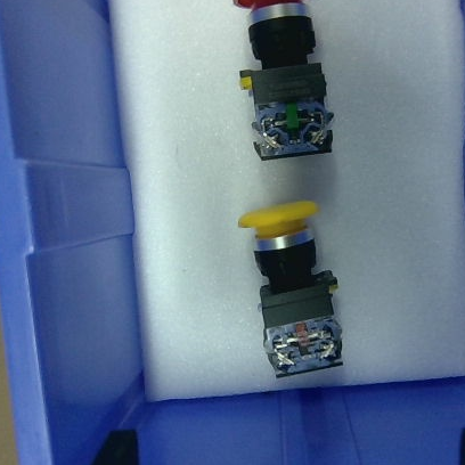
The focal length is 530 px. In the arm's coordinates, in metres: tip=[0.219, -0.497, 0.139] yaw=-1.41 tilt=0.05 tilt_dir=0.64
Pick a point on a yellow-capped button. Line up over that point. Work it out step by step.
Yellow-capped button: at (278, 220)
Spot straight below the gripper: (295, 362)
Error right in the picture: about -0.007 m
Error up in the picture: about 0.066 m
Picture right, in the arm's axes = (cos(yaw), sin(yaw)) = (cos(-1.41), sin(-1.41)) = (0.160, -0.987)
Picture up, in the arm's axes = (-sin(yaw), cos(yaw)) = (0.987, 0.160)
Move = error right * picture right + error up * picture up = -0.007 * (0.160, -0.987) + 0.066 * (0.987, 0.160) = (0.064, 0.017) m
Target = tip + move = (0.219, -0.497) + (0.064, 0.017) = (0.283, -0.480) m
Length of the move = sqrt(0.064^2 + 0.017^2) = 0.066 m
Lined up before moving (within 0.02 m)? 0.066 >= 0.02, so no
